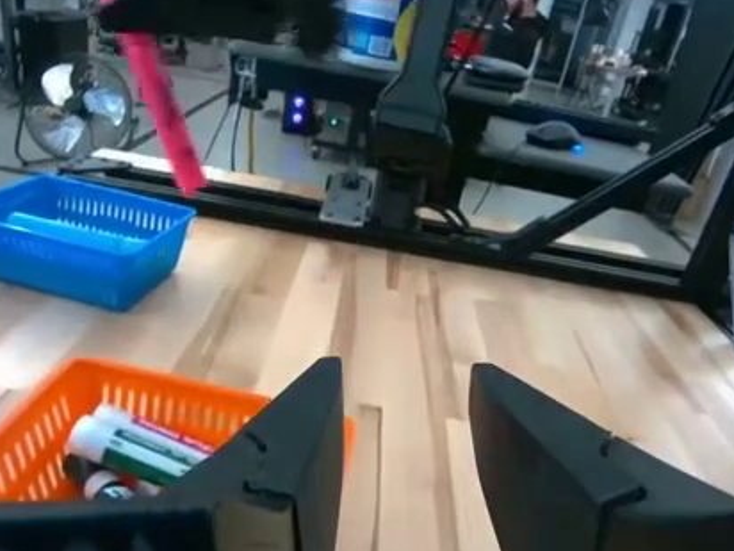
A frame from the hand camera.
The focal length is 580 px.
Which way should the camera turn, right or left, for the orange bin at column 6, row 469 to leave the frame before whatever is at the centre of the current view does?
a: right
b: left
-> a
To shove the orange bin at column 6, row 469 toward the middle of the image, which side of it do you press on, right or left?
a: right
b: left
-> b
